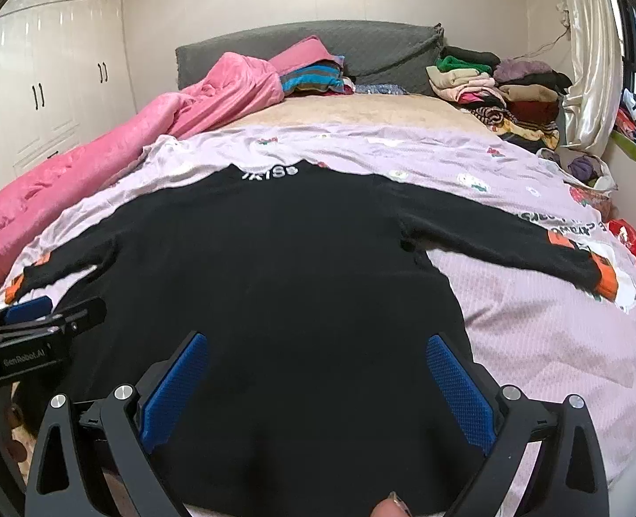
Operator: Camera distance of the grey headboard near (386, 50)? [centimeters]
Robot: The camera is 152.1 centimeters from the grey headboard near (386, 50).
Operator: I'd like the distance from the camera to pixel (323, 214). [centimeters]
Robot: That's 33.6 centimeters.
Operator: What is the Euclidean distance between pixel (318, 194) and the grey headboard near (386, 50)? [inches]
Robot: It's about 75.5 inches.
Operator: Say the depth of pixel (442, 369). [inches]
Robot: Its depth is about 3.8 inches.
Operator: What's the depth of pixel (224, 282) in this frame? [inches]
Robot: It's about 9.9 inches away.
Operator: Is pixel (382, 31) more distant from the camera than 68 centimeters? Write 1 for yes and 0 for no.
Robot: 1
